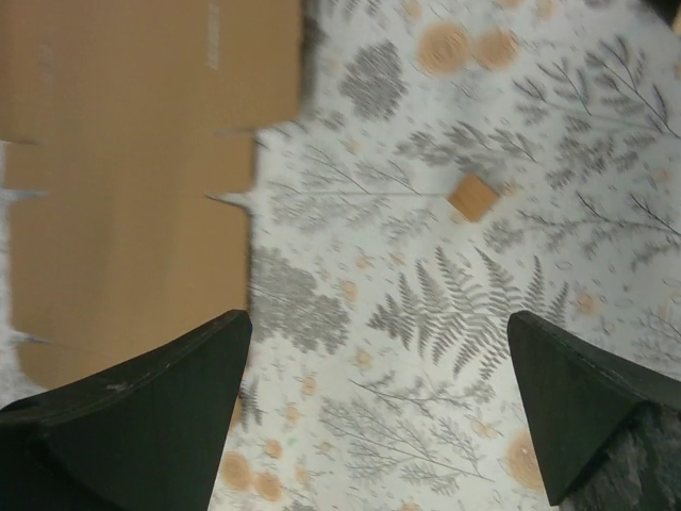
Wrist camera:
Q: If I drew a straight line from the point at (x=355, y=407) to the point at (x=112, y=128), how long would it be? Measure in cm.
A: 39.4
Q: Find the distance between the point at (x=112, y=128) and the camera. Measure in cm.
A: 52.0
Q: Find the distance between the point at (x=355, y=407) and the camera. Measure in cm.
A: 39.3
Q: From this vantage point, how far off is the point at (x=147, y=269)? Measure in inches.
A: 19.9
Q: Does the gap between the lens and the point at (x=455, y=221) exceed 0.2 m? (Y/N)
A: Y
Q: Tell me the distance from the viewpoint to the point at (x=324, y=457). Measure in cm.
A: 41.0
